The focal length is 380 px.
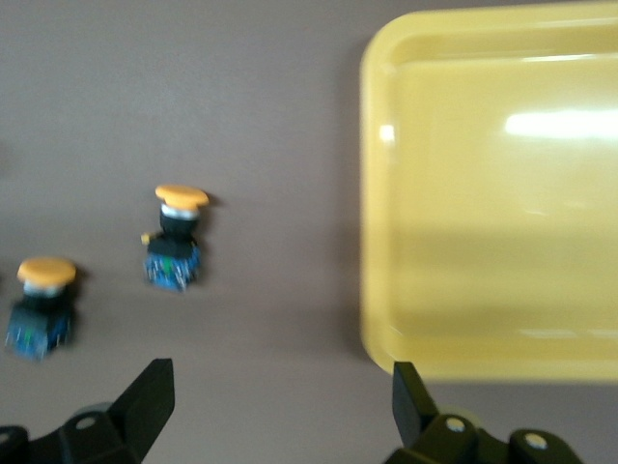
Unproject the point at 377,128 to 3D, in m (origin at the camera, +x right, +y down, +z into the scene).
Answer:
(0.046, -0.074, 0.262)

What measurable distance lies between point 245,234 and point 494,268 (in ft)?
0.672

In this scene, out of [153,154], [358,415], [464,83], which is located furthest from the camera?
[358,415]

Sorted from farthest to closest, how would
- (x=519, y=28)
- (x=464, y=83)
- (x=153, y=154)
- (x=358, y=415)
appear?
(x=358, y=415) > (x=153, y=154) > (x=464, y=83) > (x=519, y=28)

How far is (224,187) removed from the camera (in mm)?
306

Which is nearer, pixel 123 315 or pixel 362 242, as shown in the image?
pixel 362 242

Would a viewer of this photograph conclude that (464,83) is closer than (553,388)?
Yes

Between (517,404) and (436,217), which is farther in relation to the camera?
(517,404)

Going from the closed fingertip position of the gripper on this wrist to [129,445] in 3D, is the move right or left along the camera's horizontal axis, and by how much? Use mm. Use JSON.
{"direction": "left", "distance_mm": 45}

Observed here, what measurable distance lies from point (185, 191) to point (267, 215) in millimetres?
67

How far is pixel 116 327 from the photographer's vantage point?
1.096 ft

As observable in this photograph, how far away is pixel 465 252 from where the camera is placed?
0.984ft

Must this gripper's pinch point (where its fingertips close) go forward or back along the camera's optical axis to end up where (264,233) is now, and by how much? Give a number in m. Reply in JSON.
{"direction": "forward", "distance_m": 0.146}

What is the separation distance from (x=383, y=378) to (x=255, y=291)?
0.134m

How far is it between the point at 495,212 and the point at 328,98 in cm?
15.8

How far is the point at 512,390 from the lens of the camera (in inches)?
12.46

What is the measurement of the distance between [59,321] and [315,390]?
229 millimetres

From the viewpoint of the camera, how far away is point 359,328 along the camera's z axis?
317mm

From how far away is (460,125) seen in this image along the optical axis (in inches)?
11.20

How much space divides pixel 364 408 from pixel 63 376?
11.03 inches

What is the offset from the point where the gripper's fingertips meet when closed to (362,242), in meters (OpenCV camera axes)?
(0.052, -0.053, 0.141)

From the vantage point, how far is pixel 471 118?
283 mm

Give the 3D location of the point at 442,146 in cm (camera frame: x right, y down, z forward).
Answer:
(10.1, -6.7, 28.8)

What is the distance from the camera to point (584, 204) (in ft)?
0.941

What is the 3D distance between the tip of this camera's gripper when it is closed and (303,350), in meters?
0.166

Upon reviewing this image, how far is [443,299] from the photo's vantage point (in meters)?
0.308

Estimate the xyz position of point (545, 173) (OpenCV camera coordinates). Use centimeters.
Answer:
(18.0, -4.6, 28.6)
